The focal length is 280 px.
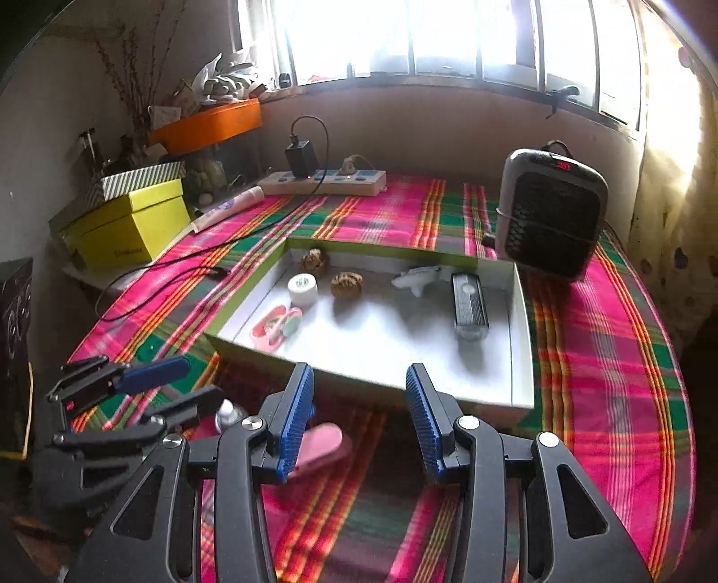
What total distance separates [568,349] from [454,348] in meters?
0.11

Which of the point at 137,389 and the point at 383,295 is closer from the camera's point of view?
the point at 137,389

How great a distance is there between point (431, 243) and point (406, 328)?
0.440 ft

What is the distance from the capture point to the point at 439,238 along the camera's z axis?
0.32 metres

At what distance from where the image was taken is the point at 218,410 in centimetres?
14.3

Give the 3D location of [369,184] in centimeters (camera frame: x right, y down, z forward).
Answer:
(2.1, -19.4, 43.1)

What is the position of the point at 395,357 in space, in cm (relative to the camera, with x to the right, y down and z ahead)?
(3.0, 4.3, 20.8)

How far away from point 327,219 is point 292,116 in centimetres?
37.2

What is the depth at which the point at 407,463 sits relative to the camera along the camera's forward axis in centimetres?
14.8

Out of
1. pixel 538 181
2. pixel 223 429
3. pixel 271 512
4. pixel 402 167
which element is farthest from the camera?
pixel 402 167

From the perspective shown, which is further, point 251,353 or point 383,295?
point 383,295

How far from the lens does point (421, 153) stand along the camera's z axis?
51.2 cm

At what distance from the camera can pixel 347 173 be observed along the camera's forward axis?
468 mm

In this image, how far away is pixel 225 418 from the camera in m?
0.16

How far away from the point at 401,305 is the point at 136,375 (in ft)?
0.72

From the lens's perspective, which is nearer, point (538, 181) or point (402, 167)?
point (538, 181)

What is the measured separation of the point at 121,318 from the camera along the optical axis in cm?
27.6

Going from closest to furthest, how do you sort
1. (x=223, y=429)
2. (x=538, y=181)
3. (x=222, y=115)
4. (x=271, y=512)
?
(x=271, y=512), (x=223, y=429), (x=538, y=181), (x=222, y=115)

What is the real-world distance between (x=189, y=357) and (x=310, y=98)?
0.59 meters

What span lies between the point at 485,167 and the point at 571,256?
13.98 inches

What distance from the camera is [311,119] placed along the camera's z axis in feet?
1.74

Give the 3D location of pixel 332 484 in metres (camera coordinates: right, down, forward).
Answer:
(-0.015, 0.113, 0.143)

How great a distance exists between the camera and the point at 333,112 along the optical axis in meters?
0.51
